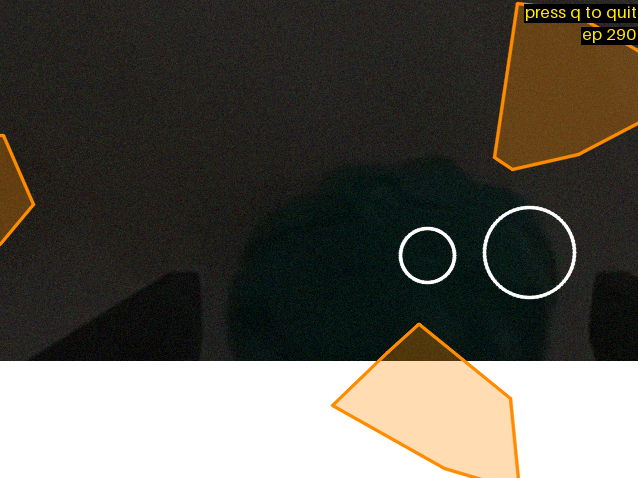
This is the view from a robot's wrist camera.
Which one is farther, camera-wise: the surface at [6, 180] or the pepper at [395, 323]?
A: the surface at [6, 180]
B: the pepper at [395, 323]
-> A: the surface at [6, 180]
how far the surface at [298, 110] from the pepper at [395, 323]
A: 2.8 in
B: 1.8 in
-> B: 1.8 in
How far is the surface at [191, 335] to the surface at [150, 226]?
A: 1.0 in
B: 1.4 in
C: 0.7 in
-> B: 1.4 in
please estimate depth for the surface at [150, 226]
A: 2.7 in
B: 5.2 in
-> B: 5.2 in
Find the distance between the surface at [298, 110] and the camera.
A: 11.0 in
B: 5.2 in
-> B: 5.2 in
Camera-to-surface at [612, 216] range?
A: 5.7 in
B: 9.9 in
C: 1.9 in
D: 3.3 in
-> A: 5.7 in
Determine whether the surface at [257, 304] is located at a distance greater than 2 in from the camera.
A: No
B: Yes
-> B: Yes
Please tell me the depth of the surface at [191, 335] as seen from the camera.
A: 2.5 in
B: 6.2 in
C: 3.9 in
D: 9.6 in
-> C: 3.9 in
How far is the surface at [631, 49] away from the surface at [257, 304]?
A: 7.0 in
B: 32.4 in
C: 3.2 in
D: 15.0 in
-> C: 3.2 in
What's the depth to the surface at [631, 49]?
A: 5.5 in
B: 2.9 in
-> A: 5.5 in
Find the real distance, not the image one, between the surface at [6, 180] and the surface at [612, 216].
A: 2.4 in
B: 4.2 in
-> B: 4.2 in
